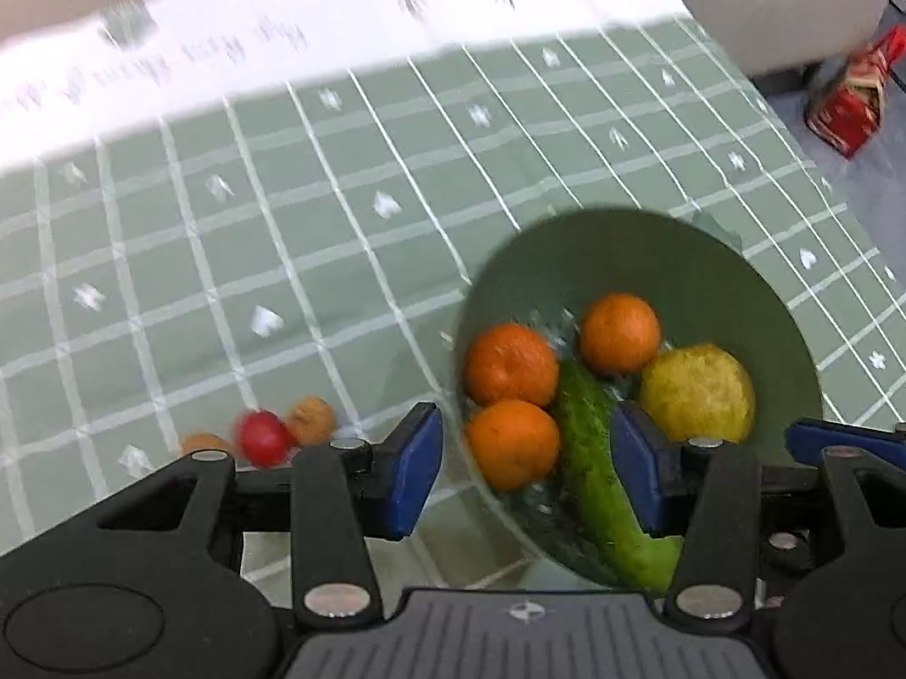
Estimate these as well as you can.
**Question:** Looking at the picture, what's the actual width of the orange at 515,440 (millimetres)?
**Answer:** The physical width of the orange at 515,440 comes out to 40 millimetres.

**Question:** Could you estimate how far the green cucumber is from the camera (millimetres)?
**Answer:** Seen from the camera, the green cucumber lies at a depth of 225 millimetres.

